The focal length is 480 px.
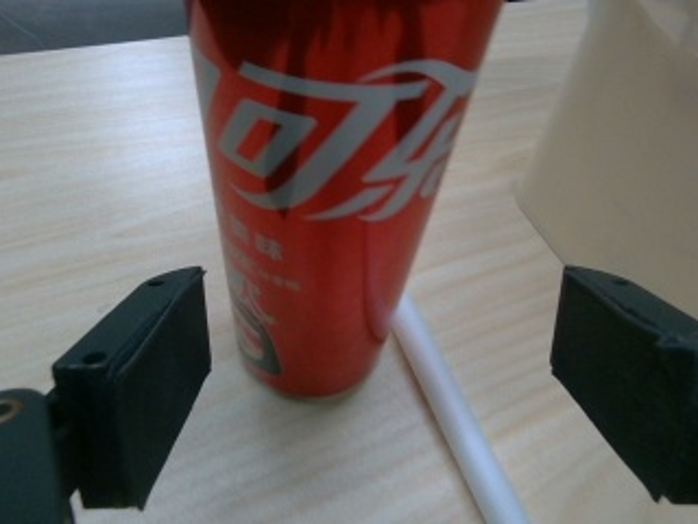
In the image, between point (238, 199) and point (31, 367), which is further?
point (31, 367)

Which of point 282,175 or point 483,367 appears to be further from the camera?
point 483,367

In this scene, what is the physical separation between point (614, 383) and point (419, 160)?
0.052 m

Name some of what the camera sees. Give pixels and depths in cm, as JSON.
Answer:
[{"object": "straw", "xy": [456, 420], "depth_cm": 16.3}, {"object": "can", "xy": [339, 197], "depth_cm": 9.3}]

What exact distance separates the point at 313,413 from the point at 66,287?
11.2 centimetres

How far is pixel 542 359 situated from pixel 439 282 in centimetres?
5.2

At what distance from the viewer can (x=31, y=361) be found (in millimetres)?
168

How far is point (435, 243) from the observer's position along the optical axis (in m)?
0.224

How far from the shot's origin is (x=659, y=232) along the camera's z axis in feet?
0.576

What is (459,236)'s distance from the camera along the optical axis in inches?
9.01

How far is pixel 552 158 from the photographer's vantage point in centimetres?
21.6

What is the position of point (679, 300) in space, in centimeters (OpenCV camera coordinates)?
(12.3, 1.4, 17.6)

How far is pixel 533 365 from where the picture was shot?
18.9cm

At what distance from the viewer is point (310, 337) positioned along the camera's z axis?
0.435ft

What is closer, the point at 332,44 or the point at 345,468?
the point at 332,44

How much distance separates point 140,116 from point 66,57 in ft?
0.259

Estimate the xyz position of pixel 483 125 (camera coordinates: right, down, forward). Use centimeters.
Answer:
(8.2, -8.3, 28.8)

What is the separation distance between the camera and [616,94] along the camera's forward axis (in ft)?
0.580
